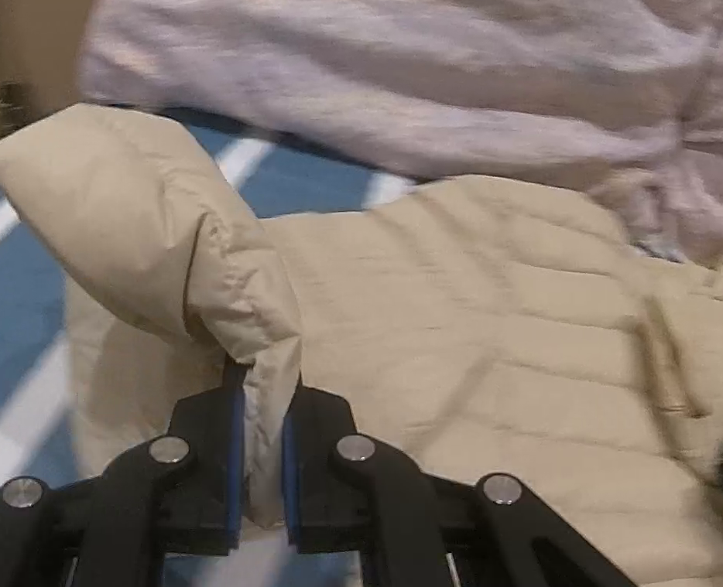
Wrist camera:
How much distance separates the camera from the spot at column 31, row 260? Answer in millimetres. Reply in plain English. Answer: The depth is 265 mm.
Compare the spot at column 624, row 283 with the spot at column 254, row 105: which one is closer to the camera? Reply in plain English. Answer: The spot at column 624, row 283.
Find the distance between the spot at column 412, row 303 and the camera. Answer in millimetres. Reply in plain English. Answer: Estimated at 277 mm.
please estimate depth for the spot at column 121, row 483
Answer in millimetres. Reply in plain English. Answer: It's roughly 65 mm from the lens.
